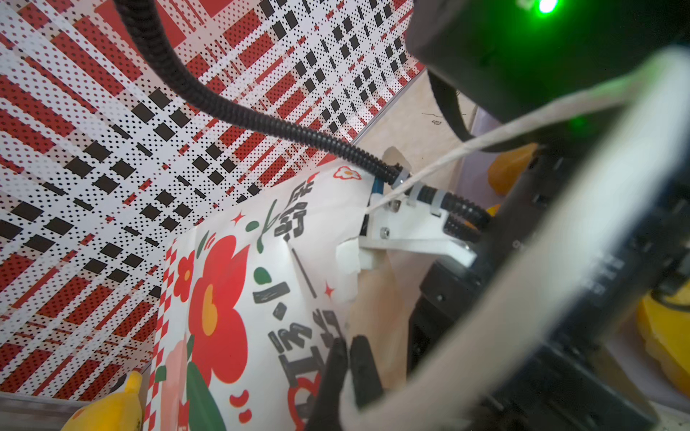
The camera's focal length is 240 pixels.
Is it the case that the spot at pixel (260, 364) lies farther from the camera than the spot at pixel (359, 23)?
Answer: Nope
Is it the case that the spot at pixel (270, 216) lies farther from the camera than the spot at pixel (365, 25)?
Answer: Nope
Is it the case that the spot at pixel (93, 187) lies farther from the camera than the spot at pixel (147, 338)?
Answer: Nope
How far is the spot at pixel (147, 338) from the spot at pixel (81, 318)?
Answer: I'd say 0.106m.
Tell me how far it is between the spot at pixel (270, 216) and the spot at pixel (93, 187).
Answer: Close to 0.375m.
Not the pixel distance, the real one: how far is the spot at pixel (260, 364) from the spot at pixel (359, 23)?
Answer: Estimated: 0.609m.
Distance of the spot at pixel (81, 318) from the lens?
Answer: Estimated at 0.408m.
